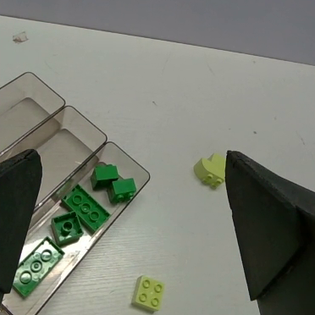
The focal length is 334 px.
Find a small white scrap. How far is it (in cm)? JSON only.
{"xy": [20, 37], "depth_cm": 59.1}
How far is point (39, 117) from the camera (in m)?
0.515
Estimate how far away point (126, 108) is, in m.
0.576
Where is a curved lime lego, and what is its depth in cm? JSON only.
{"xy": [211, 168], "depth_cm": 52.4}
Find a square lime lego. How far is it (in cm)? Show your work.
Pixel: (148, 292)
Opposite edges: (134, 290), (161, 298)
Span in pixels = √((161 − 134)² + (298 − 290)²) = 28 px
Real span ≈ 3.6 cm
Depth = focal length × real span / span in pixels = 334 × 3.6 / 28 = 42.9 cm
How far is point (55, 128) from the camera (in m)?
0.497
